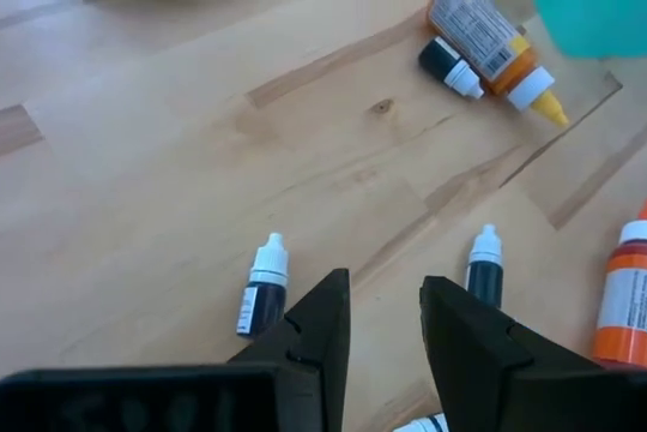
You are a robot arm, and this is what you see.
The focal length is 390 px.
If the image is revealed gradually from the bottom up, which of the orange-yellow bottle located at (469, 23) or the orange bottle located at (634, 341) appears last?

the orange-yellow bottle

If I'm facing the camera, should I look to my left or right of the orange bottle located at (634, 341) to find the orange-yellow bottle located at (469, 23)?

right

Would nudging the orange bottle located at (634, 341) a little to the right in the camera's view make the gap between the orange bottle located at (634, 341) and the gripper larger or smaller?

larger

